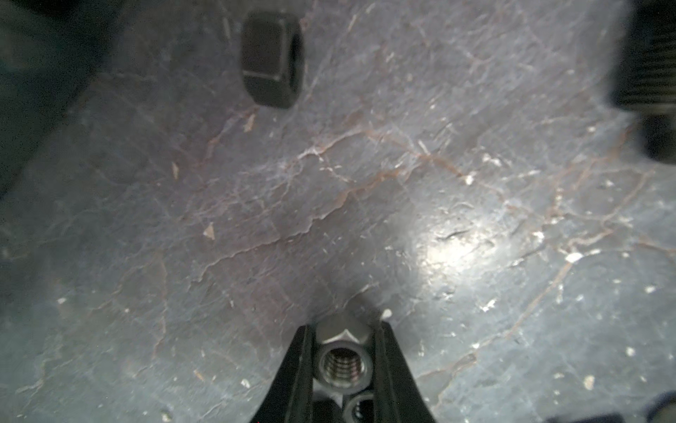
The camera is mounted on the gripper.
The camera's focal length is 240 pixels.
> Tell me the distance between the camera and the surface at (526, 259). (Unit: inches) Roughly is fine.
~3 inches
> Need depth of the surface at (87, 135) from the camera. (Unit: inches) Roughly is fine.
~3 inches
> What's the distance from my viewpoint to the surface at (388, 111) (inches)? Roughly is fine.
~3 inches
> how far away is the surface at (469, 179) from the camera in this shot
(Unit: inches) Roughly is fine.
~3 inches
